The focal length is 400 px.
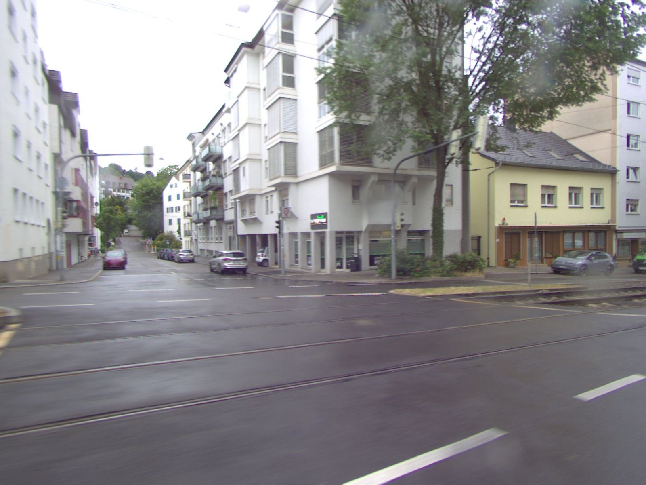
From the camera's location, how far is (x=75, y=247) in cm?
4387

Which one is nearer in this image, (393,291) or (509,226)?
(393,291)

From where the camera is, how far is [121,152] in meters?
18.6

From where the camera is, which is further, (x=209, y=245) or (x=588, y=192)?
(x=209, y=245)

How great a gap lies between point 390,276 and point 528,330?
12145 mm

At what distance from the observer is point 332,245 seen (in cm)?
2245

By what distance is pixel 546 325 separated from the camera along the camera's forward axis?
755 cm

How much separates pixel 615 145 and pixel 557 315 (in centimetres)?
3392

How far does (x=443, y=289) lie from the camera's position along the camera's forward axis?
1313 centimetres

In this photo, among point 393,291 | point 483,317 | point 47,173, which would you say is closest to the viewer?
point 483,317

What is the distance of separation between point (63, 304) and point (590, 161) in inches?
1503

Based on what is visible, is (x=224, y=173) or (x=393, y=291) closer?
(x=393, y=291)

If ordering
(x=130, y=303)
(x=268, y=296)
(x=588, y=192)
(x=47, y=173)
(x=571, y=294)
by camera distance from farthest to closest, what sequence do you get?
(x=588, y=192), (x=47, y=173), (x=571, y=294), (x=268, y=296), (x=130, y=303)

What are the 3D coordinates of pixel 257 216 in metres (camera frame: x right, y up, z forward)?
(-5.30, 2.03, 31.84)

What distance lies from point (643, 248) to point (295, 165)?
2625 centimetres

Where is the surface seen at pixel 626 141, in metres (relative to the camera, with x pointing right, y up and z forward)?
(26.02, 8.33, 35.74)

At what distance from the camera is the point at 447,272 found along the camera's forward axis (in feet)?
66.4

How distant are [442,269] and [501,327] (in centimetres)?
1323

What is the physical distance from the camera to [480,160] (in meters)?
29.3

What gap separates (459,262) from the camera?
21.7m

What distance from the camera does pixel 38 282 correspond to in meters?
15.1

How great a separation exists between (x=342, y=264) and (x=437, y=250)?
5.72 meters

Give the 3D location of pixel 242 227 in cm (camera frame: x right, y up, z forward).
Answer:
(-744, 131, 3646)
